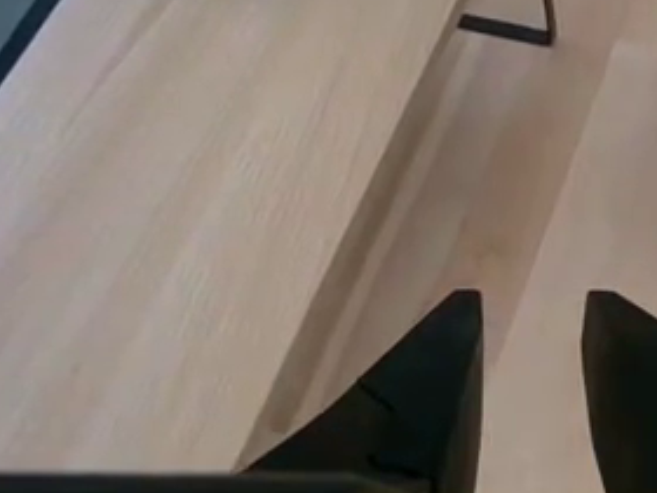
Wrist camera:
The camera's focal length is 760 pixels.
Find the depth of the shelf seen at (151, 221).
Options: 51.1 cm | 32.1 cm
32.1 cm
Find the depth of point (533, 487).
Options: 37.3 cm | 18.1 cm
37.3 cm
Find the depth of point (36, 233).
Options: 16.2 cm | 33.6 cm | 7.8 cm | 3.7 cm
33.6 cm
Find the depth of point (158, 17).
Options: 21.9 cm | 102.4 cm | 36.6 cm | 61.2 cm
36.6 cm
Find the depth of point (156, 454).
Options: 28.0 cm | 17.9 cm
28.0 cm
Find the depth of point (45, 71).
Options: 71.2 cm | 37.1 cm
37.1 cm
